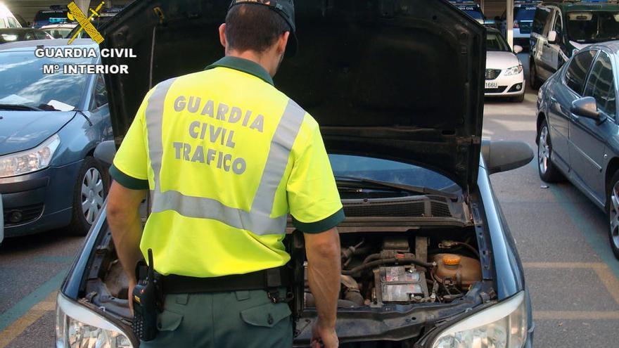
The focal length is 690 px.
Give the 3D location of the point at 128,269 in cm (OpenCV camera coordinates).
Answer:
(-63, 33, 242)

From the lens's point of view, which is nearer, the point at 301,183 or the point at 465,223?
the point at 301,183

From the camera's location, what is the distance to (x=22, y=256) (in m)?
5.91

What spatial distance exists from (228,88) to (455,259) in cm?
165

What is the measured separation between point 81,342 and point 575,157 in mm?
5310

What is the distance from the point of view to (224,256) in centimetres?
208

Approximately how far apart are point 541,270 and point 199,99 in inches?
159

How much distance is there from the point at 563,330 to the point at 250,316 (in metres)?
2.93

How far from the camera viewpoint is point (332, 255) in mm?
2090

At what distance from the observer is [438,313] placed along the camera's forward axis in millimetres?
2604

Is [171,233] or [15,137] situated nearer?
[171,233]

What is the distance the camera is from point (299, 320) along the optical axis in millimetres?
2635

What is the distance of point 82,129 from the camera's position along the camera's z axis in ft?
20.7

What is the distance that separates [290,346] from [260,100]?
0.79m

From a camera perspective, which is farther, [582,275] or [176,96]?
[582,275]

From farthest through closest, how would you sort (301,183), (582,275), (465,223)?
(582,275) > (465,223) > (301,183)

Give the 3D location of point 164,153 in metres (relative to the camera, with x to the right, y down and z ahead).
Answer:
(-0.43, -0.06, 2.06)

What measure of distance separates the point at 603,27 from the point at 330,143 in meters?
11.8

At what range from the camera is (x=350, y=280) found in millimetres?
3279

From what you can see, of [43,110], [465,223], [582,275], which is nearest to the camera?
[465,223]

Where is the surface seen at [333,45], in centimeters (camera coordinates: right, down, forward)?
(12, -63, 340)

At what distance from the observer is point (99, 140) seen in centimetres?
650

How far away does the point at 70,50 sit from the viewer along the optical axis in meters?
7.63
